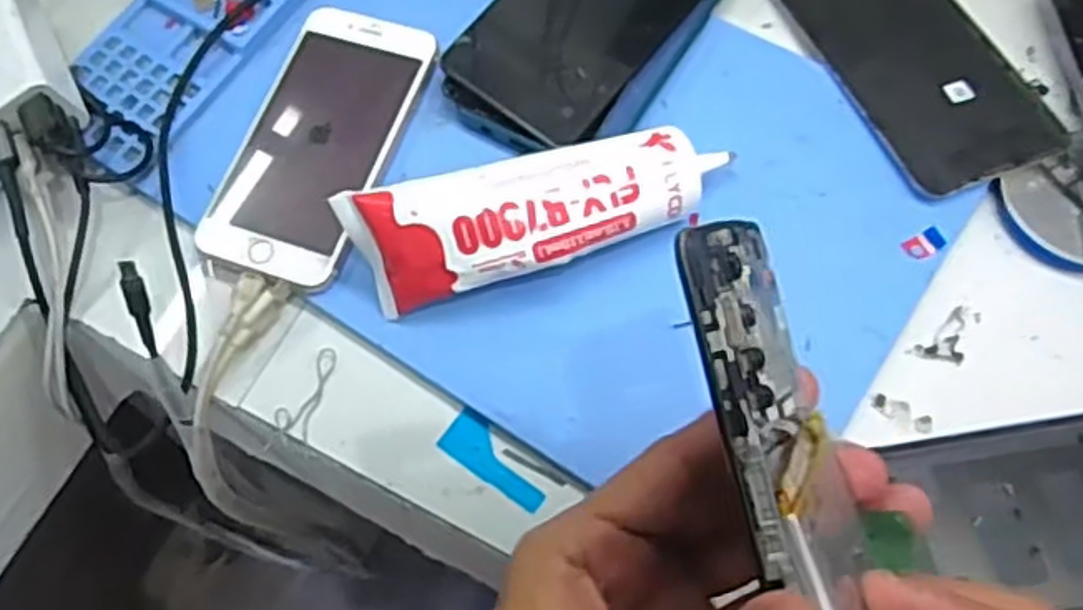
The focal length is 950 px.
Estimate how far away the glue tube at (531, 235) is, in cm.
38.5
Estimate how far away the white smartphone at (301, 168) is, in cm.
42.2
